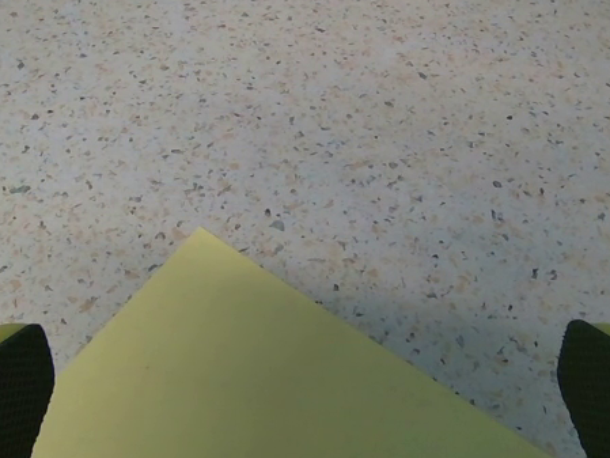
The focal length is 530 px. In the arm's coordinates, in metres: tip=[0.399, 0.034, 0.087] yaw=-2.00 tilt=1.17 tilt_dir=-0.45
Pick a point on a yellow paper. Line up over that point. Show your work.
Yellow paper: at (219, 373)
Going straight down, the gripper lands at: (292, 450)
Gap right in the picture: about -0.023 m
Gap up in the picture: about 0.021 m
Picture right, in the arm's axes = (cos(yaw), sin(yaw)) = (cos(-2.00), sin(-2.00)) = (-0.416, -0.909)
Picture up, in the arm's axes = (-sin(yaw), cos(yaw)) = (0.909, -0.416)
Move = gap right * picture right + gap up * picture up = -0.023 * (-0.416, -0.909) + 0.021 * (0.909, -0.416) = (0.029, 0.012) m
Target = tip + move = (0.399, 0.034) + (0.029, 0.012) = (0.428, 0.046) m
Length of the move = sqrt(0.029^2 + 0.012^2) = 0.031 m
Lined up to begin with (within 0.02 m)? 0.031 >= 0.02, so no
